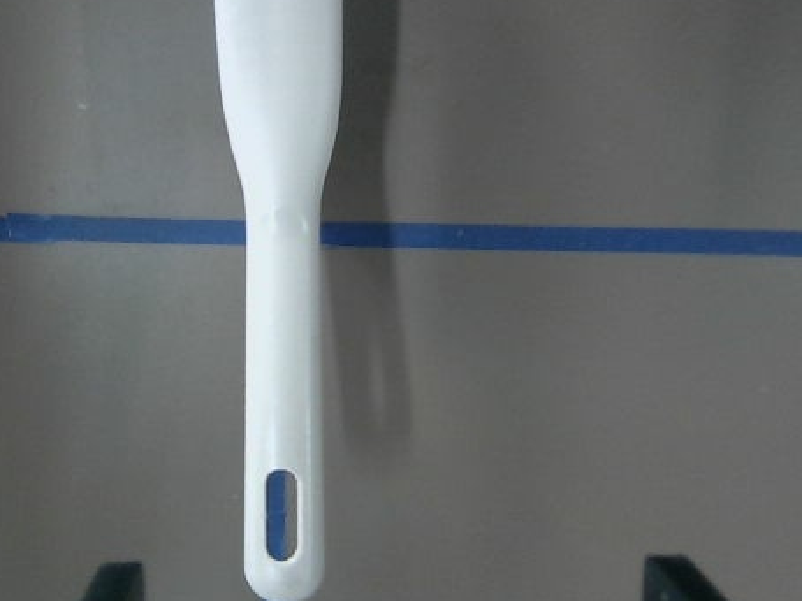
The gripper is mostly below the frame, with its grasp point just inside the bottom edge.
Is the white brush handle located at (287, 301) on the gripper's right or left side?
Left, judging by the image.
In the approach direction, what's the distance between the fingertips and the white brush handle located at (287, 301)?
Around 4.1 in forward.
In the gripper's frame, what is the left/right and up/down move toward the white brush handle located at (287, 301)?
It's 1.0 in left and 1.7 in up.
